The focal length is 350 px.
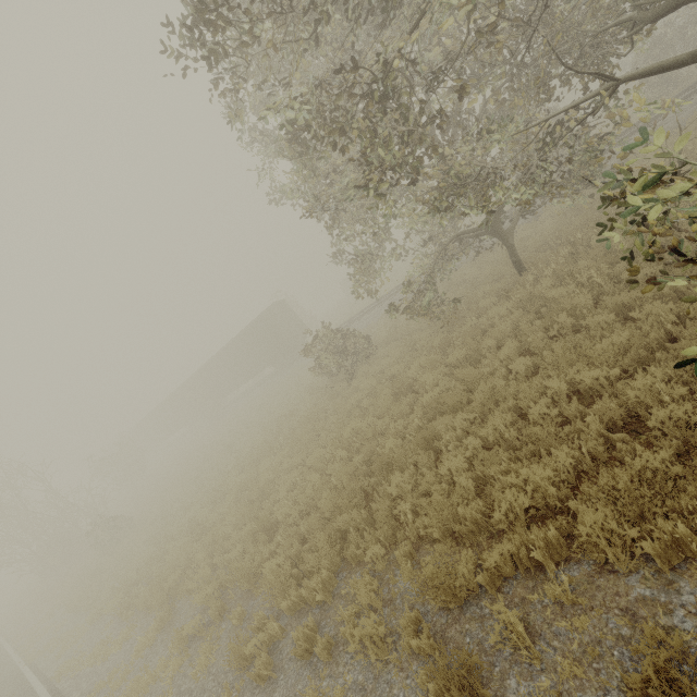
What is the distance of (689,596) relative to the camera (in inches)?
122

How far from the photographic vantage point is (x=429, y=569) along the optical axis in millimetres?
4180

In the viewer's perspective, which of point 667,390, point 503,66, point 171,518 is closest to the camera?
point 667,390

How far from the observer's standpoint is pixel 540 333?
26.0 ft

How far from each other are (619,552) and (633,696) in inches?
47.3

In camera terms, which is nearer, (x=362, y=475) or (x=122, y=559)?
(x=362, y=475)

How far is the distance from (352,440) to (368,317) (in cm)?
1480

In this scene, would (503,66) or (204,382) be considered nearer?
(503,66)

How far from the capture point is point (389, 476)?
7.48 m

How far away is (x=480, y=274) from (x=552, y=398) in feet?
32.1

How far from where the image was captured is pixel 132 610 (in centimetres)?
1123

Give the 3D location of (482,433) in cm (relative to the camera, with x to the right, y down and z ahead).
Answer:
(231, 147, 598)

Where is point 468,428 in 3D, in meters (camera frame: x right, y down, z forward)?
(2.50, 1.66, 7.23)

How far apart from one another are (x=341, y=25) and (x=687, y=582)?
11.0 m

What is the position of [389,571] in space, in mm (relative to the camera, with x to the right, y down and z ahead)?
(661, 3602, 5637)

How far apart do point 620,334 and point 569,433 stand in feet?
7.46

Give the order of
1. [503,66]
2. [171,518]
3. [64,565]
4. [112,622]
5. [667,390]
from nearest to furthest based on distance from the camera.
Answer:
[667,390] < [503,66] < [112,622] < [171,518] < [64,565]

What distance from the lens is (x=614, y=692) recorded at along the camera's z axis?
9.61ft

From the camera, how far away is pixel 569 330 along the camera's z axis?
7391 millimetres

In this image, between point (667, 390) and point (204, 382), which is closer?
point (667, 390)

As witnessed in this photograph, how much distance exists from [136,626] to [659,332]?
47.6 ft

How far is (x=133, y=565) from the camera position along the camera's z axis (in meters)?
14.9

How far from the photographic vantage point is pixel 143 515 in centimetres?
2073
